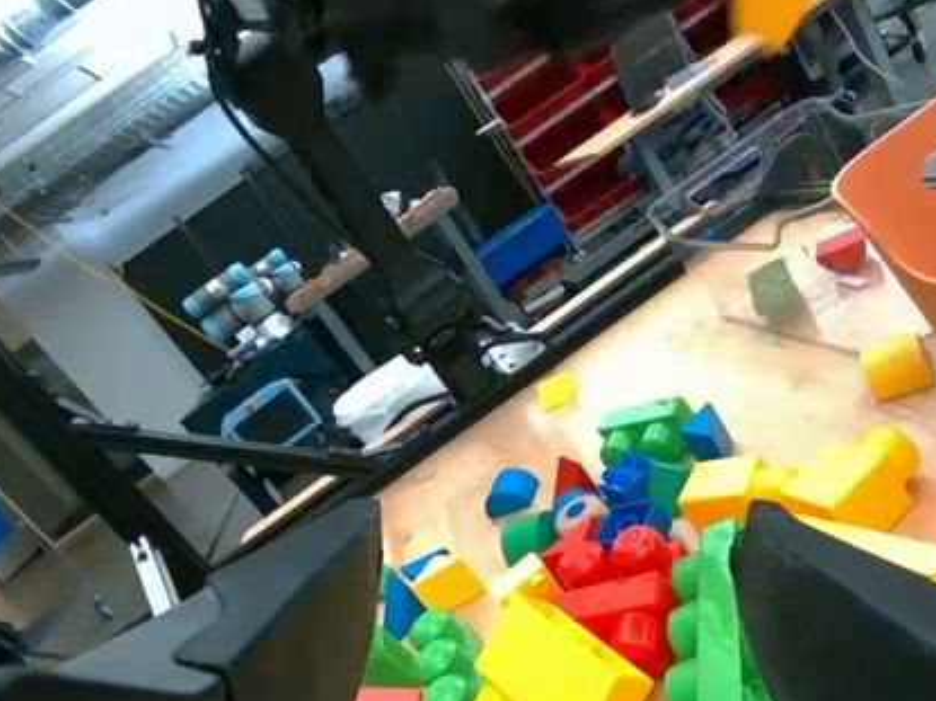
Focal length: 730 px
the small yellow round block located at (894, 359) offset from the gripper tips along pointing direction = 11 in
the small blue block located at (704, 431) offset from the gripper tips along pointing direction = 12 in
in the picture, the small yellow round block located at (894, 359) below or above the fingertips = above
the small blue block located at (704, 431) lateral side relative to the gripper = right
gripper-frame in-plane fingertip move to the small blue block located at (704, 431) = right by 4 in, then down by 4 in
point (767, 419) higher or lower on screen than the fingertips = higher
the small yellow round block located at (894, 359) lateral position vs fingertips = right by 8 in
